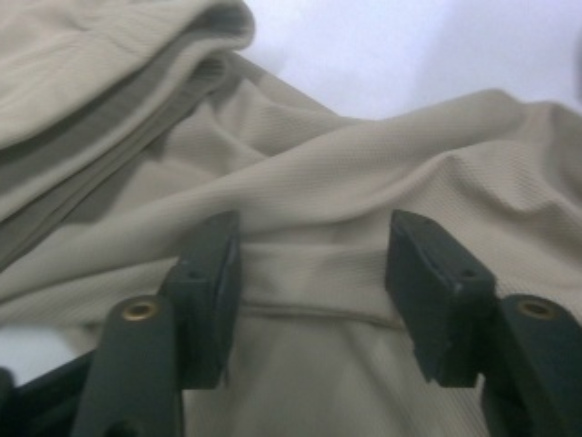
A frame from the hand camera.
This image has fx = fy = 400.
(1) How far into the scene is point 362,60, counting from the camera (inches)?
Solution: 6.2 inches
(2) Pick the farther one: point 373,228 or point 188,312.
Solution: Point 373,228
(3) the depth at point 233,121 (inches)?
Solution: 5.3 inches
